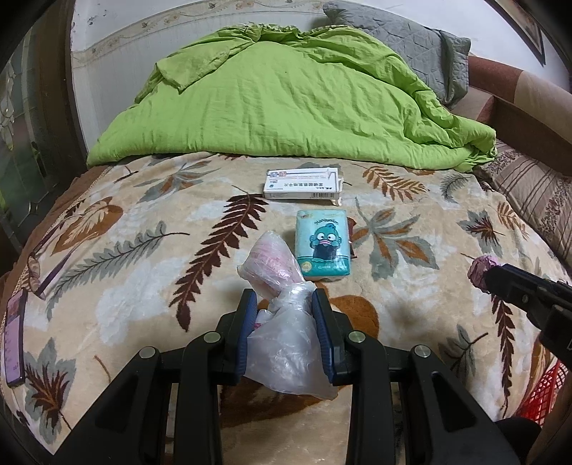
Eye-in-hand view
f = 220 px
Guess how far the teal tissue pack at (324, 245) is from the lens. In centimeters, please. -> 22.0
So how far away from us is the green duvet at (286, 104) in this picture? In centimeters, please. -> 47.4
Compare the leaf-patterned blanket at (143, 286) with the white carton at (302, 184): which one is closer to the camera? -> leaf-patterned blanket
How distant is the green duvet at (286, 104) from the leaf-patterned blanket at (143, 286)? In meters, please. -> 0.499
